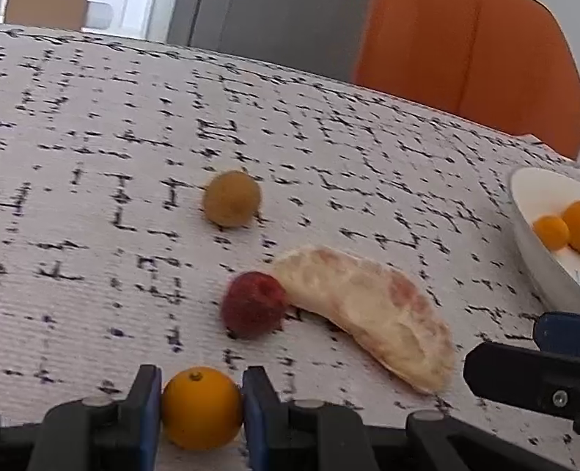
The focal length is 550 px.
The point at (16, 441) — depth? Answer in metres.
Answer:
It's 0.083 metres away.
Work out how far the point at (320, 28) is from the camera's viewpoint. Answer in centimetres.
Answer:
164.8 centimetres.
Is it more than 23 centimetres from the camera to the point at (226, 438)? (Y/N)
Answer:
N
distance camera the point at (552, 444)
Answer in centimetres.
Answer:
It's about 21.2 centimetres away.
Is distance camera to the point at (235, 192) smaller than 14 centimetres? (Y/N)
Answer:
N
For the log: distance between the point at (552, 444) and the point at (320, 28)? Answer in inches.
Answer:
I'd say 63.7 inches.
